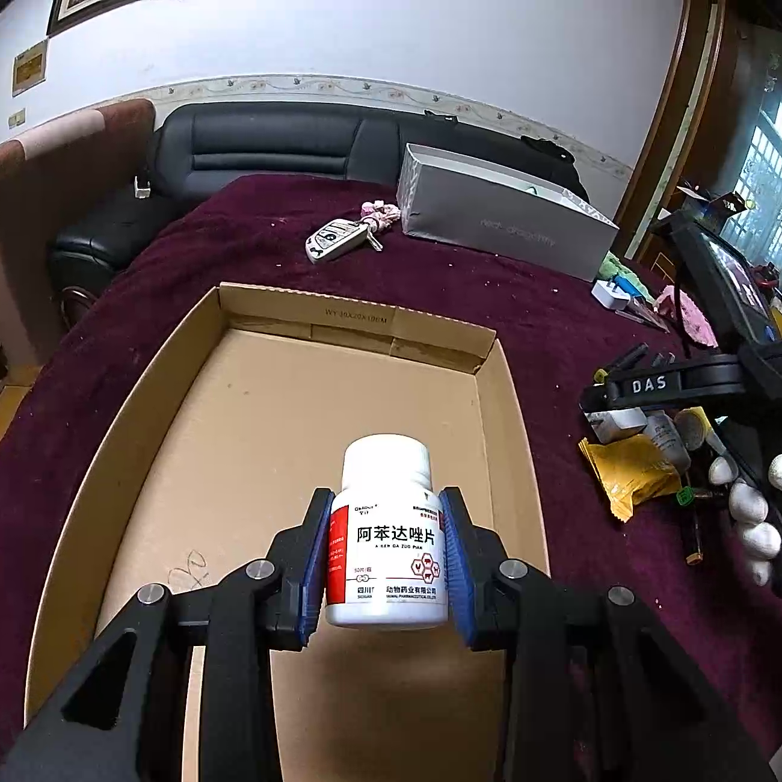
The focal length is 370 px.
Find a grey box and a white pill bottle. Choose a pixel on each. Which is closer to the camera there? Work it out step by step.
Grey box: at (456, 199), depth ≈ 37.1 cm
White pill bottle: at (386, 533), depth ≈ 9.0 cm
Comparison: 9.0 < 37.1
Closer: white pill bottle
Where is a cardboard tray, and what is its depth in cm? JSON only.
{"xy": [242, 416], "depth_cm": 20.2}
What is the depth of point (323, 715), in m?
0.111
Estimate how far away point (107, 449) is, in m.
0.135
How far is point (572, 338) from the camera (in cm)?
33.9
